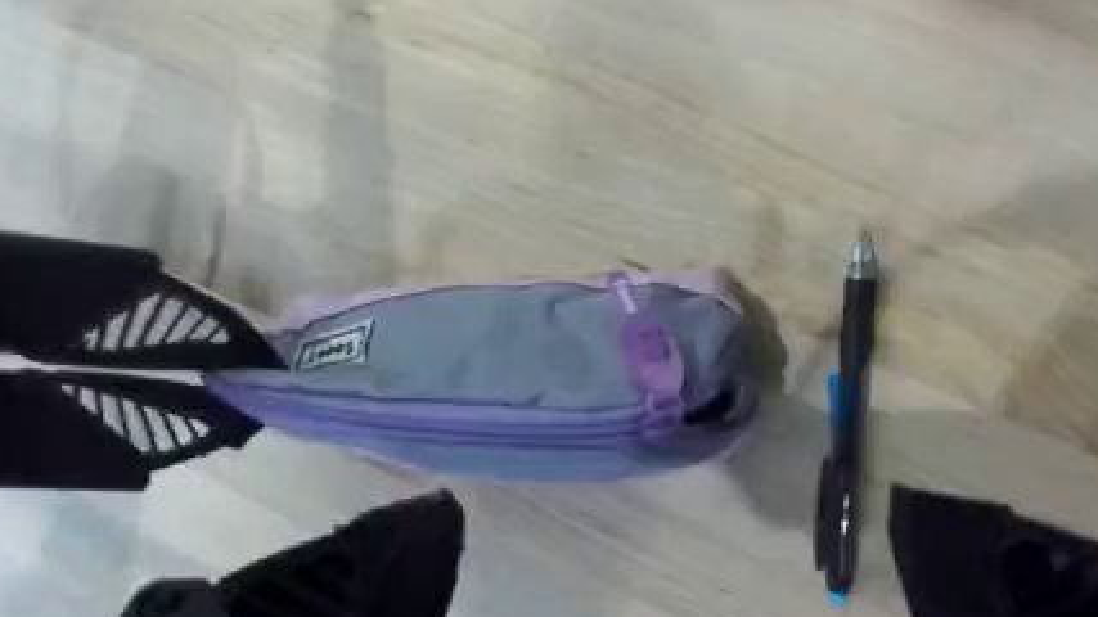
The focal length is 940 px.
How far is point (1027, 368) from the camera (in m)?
0.36
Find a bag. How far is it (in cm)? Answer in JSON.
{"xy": [541, 379], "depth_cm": 31.4}
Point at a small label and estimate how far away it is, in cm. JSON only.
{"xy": [330, 350], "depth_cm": 37.7}
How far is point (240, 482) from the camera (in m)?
0.47
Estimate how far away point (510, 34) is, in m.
0.40
